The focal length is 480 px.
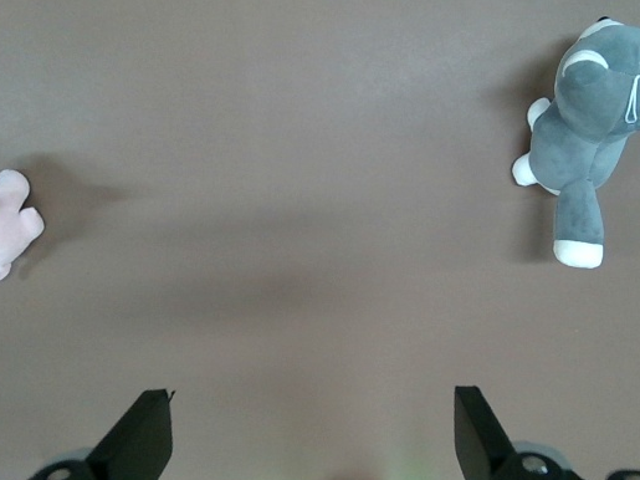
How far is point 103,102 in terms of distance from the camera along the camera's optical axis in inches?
24.61

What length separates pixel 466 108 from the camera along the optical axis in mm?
598

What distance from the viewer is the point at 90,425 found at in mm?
735

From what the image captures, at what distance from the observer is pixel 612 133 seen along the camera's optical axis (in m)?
0.48

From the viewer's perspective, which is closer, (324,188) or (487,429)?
(487,429)

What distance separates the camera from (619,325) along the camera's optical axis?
0.65 metres

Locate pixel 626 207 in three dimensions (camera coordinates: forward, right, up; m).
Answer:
(0.613, 0.408, 0.043)

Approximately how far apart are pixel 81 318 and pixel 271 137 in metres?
0.37

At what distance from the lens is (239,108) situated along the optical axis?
61.6cm

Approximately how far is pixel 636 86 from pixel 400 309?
384mm

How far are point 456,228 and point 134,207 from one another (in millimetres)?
431

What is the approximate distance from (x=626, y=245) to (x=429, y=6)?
0.41 meters

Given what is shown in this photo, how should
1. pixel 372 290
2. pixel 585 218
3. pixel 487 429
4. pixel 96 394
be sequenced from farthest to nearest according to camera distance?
pixel 96 394
pixel 372 290
pixel 585 218
pixel 487 429

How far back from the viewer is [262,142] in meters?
0.62

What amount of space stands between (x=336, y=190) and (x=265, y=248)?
4.86 inches

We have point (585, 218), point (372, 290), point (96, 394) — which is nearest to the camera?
point (585, 218)

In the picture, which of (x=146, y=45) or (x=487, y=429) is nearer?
(x=487, y=429)

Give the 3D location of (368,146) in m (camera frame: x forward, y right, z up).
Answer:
(0.617, 0.063, 0.122)

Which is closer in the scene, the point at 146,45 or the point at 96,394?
the point at 146,45

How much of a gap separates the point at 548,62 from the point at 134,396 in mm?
727

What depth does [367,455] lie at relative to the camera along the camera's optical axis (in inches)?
28.36

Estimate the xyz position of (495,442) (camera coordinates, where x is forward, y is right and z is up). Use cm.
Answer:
(11.5, 4.2, -4.9)

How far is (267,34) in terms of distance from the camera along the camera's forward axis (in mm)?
593
